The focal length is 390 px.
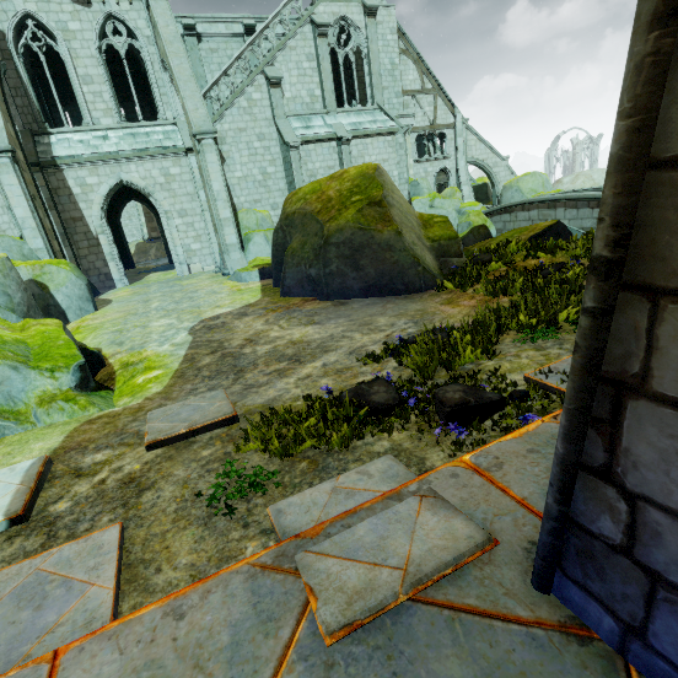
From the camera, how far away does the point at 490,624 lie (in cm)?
186

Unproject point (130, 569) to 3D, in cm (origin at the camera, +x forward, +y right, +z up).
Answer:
(276, -149, -165)

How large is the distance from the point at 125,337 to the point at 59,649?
29.8 feet

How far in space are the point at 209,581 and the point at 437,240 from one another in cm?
1082

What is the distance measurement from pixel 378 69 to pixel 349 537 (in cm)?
2722

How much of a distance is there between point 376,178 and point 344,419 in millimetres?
9544

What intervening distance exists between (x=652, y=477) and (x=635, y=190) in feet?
3.11

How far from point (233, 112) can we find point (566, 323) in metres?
21.4

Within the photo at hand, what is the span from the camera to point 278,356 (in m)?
7.03

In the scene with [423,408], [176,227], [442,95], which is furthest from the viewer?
[442,95]

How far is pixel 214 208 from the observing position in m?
16.9

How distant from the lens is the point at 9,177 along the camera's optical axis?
13759 mm

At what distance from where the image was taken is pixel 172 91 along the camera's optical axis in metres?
19.1

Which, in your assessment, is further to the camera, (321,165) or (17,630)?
(321,165)

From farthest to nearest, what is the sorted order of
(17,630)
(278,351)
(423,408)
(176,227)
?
(176,227), (278,351), (423,408), (17,630)

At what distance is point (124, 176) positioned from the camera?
734 inches

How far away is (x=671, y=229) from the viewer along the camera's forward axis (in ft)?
3.67

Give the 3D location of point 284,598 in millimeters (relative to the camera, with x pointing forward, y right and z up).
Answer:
(2142, -304, -1445)

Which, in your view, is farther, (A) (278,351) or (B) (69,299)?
(B) (69,299)

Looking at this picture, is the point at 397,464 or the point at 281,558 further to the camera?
the point at 397,464

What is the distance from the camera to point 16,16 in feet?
53.9

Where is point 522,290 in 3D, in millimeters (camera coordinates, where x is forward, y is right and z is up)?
(7410, 3445, 902)

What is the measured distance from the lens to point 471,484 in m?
2.75
